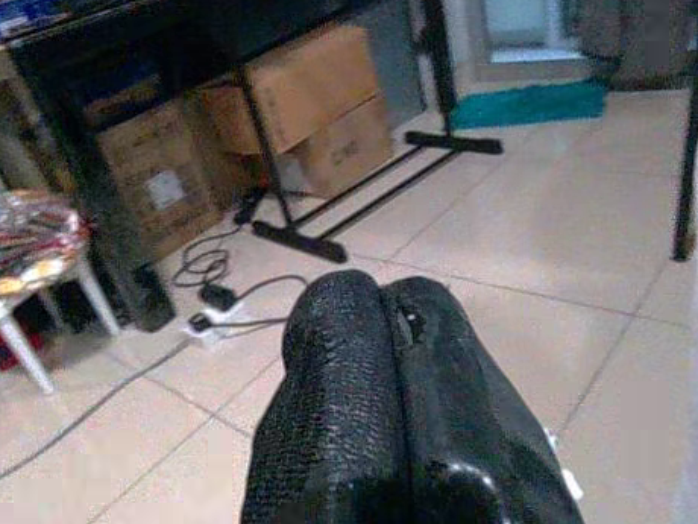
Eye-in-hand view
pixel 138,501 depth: 101.1 centimeters
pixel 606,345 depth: 105.7 centimeters
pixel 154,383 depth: 125.8 centimeters
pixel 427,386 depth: 6.6 centimeters
